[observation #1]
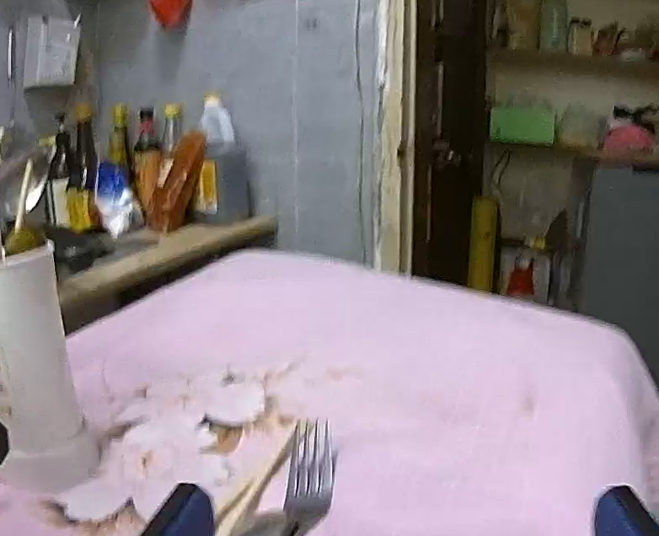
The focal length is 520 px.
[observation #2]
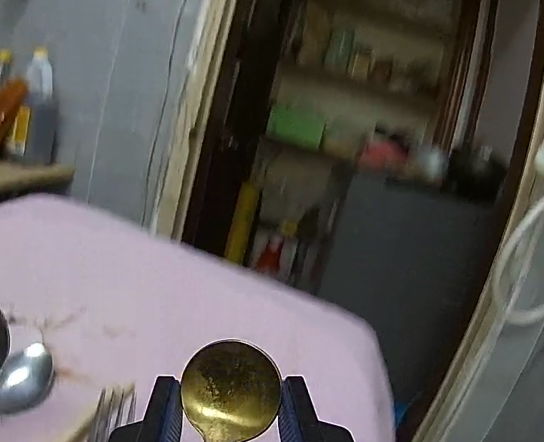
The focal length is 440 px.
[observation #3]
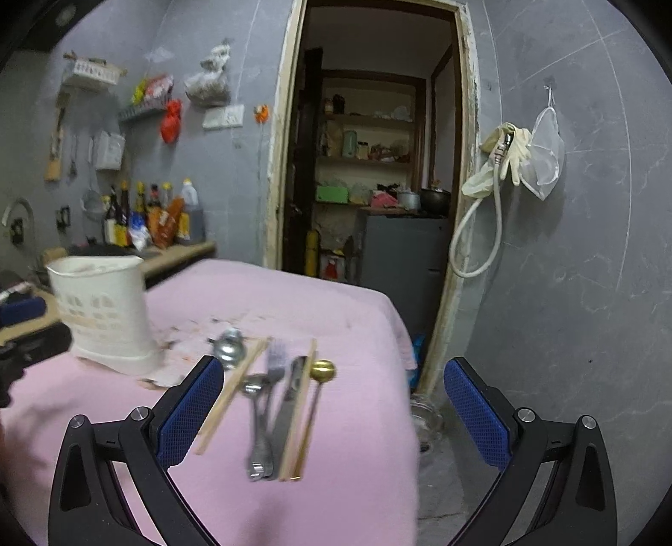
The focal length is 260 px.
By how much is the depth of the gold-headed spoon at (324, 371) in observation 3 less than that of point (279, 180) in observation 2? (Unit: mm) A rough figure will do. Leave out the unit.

1879

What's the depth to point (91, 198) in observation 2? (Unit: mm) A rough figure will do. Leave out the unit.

893

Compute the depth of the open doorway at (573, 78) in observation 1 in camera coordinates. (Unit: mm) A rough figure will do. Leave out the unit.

1848

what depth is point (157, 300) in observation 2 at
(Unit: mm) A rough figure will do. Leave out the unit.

374

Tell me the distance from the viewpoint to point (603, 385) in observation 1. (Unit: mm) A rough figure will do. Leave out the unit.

327

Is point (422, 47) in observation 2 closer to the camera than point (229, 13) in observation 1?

nope

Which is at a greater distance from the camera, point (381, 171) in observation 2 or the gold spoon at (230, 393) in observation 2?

point (381, 171) in observation 2

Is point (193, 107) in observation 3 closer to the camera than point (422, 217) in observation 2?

yep

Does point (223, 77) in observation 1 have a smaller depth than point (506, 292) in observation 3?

nope

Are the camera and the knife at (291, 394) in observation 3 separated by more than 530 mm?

nope

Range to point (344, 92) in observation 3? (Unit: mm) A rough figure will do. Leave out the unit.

1910

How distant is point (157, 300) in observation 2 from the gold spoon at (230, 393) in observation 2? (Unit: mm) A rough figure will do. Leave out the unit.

276

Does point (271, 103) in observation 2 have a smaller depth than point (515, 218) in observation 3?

nope

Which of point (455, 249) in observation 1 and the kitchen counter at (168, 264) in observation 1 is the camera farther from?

point (455, 249) in observation 1

